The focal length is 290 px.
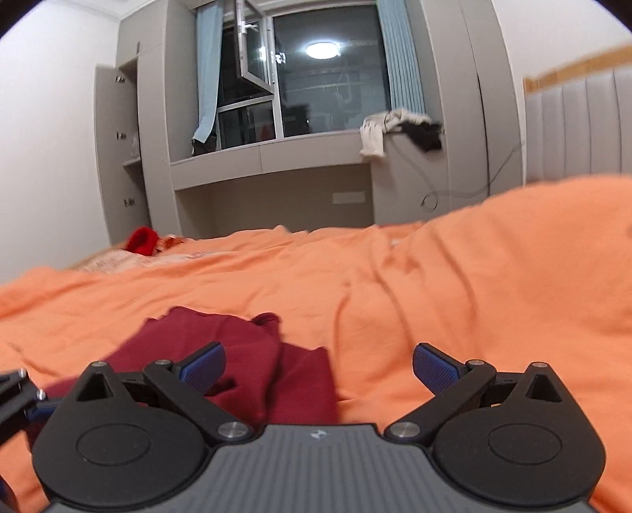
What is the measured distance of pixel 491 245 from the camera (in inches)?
14.27

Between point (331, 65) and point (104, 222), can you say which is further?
point (331, 65)

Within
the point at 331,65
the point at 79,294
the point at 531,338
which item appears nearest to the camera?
the point at 531,338

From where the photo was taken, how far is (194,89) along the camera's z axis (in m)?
1.93

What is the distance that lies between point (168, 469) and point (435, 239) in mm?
518

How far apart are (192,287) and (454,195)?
1595 millimetres

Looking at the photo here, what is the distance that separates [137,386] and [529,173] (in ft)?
4.97

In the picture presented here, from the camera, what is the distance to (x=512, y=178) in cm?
149.7

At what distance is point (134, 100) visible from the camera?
1838mm

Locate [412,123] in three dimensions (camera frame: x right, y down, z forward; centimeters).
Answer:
(54.3, -90.6, 151.9)

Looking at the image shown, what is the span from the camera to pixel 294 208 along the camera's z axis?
2330mm

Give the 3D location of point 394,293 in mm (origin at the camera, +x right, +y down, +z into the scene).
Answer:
(89, 21, 352)

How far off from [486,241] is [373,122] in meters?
1.50

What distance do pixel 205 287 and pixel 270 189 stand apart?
1.94 meters

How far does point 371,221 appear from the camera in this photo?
7.448 feet

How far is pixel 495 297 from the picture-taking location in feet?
1.00

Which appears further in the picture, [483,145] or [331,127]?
[331,127]

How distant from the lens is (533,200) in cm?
35.3

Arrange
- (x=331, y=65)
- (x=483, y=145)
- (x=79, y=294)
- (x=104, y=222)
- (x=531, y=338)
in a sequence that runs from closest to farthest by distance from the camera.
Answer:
(x=531, y=338) < (x=79, y=294) < (x=483, y=145) < (x=104, y=222) < (x=331, y=65)

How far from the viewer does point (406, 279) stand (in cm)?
37.2

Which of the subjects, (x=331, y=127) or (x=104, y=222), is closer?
(x=104, y=222)

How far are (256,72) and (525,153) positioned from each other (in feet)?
6.58

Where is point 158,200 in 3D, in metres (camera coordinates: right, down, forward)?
(-1.210, -0.566, 1.897)
